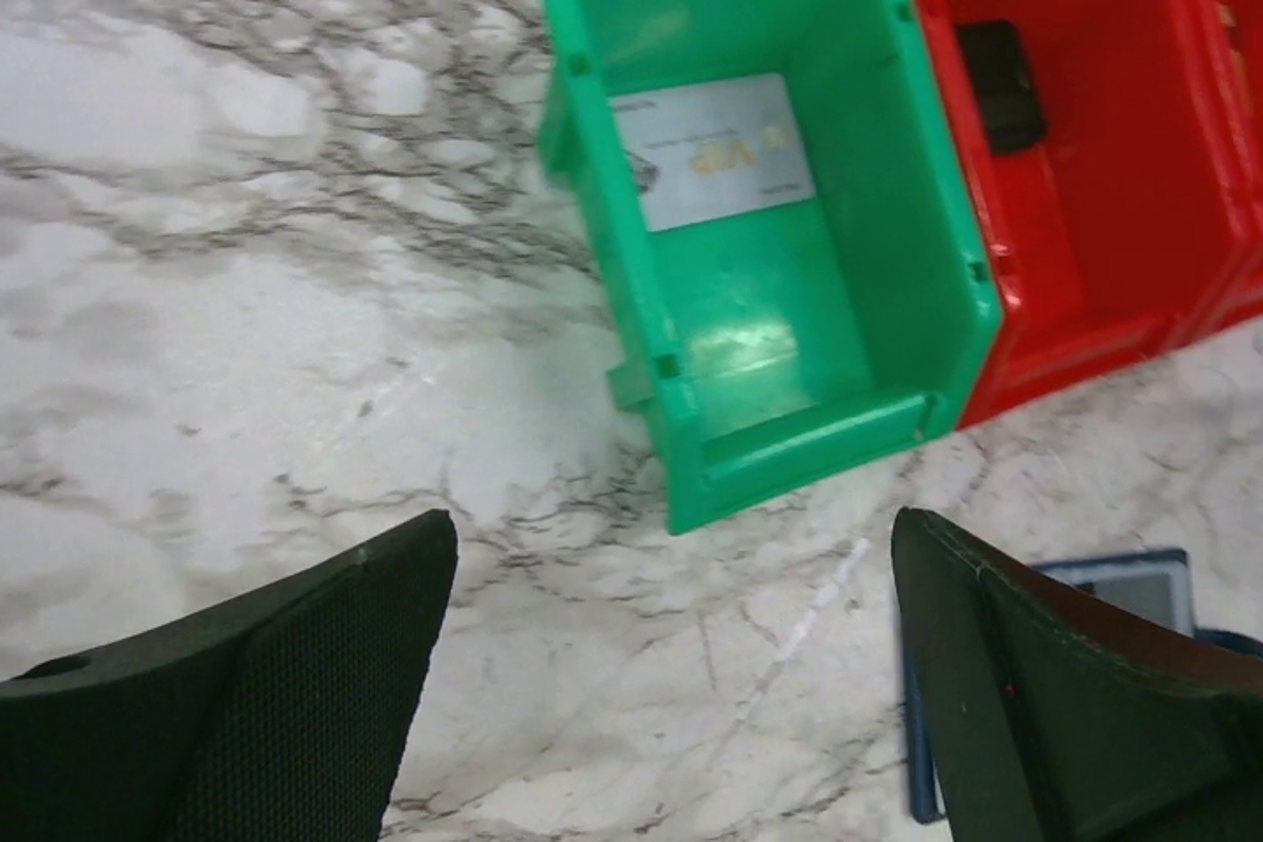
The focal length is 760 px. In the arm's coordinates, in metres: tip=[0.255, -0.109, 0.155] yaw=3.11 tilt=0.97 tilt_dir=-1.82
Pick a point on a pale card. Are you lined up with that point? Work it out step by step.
Pale card: pixel (711, 148)
Going straight down, the gripper lands at: (573, 504)
Gap right in the picture ~ 0.053 m
Gap up in the picture ~ 0.142 m
Picture right, in the arm's axes = (cos(yaw), sin(yaw)) = (cos(3.11), sin(3.11)) = (-1.000, 0.032)
Picture up, in the arm's axes = (-sin(yaw), cos(yaw)) = (-0.032, -1.000)
Move = gap right * picture right + gap up * picture up = 0.053 * (-1.000, 0.032) + 0.142 * (-0.032, -1.000) = (-0.058, -0.140) m
Target = tip + move = (0.255, -0.109) + (-0.058, -0.140) = (0.197, -0.249) m
Distance to move = sqrt((-0.058)**2 + (-0.140)**2) = 0.152 m
Lined up (within 0.02 m)? 0.152 >= 0.02, so no
